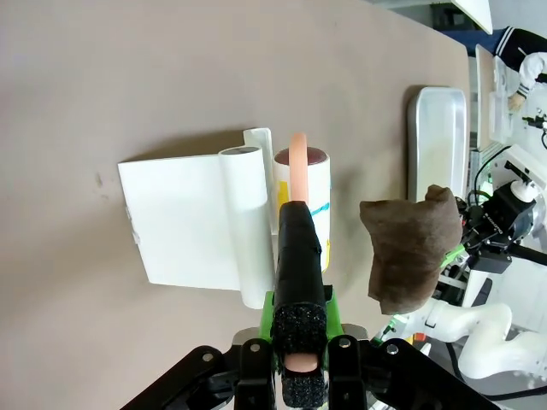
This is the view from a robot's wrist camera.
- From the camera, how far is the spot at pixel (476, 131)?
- 143.6 cm
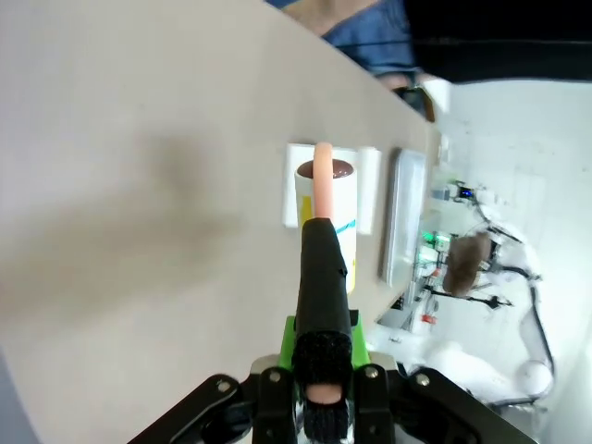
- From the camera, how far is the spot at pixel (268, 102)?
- 36.1 cm
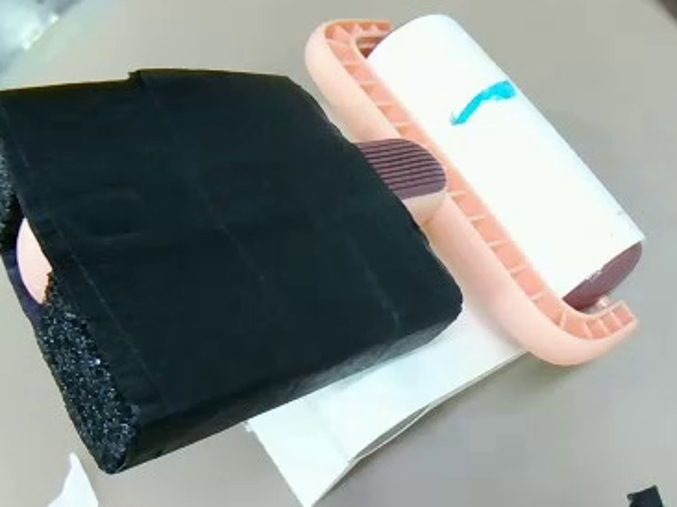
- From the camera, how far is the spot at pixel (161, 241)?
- 11.7 cm
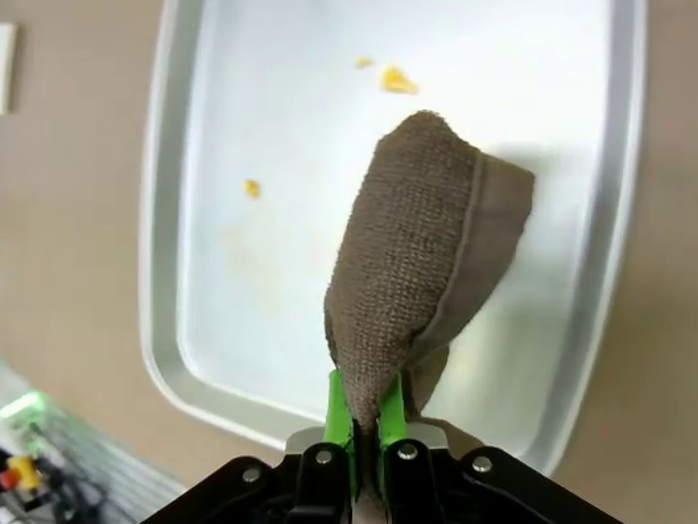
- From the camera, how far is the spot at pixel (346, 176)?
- 28.4 cm
